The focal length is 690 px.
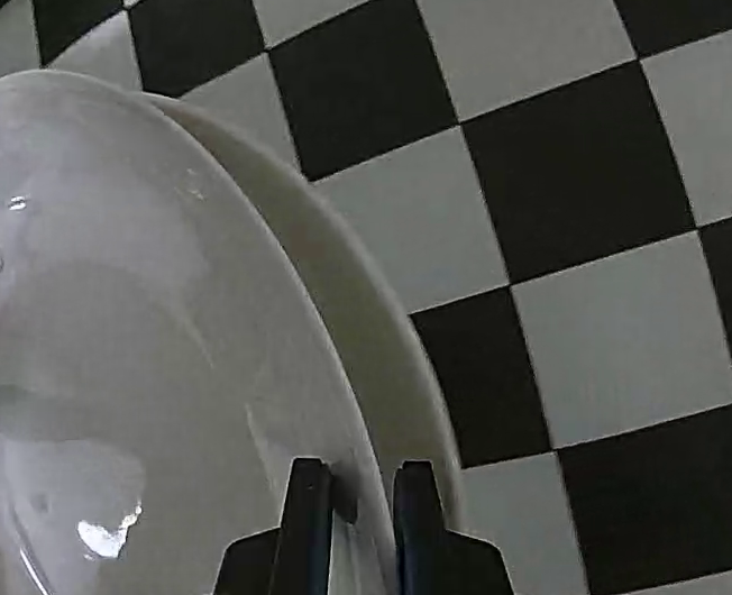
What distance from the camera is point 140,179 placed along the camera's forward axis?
15.0 cm

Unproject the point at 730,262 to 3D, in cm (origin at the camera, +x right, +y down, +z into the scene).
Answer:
(7.8, -0.8, 13.4)

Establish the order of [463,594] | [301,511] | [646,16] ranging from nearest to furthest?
[463,594] → [301,511] → [646,16]

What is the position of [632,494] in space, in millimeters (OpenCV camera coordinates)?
(61, 45, 147)

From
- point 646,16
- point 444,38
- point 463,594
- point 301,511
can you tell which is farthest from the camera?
point 444,38

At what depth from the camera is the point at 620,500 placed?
0.484 feet

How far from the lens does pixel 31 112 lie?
14.8 cm

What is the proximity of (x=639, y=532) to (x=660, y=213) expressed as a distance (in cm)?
7.3

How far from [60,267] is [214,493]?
76mm

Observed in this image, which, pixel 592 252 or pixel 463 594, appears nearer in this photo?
pixel 463 594

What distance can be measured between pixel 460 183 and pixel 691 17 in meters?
0.067

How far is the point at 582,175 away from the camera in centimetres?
14.7

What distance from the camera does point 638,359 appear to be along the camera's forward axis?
14.4 centimetres

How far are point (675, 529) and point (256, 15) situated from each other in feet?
0.556

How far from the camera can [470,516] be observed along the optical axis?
0.163m

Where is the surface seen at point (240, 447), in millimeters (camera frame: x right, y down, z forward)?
(-30, 36, 163)

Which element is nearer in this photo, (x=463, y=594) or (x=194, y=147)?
(x=463, y=594)

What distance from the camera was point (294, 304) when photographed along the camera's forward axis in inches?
4.90

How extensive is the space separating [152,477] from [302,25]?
12.9 centimetres

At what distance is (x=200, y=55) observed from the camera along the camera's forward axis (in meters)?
0.186

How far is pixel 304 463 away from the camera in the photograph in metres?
0.122

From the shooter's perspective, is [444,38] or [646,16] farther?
[444,38]

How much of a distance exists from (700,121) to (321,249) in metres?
0.086
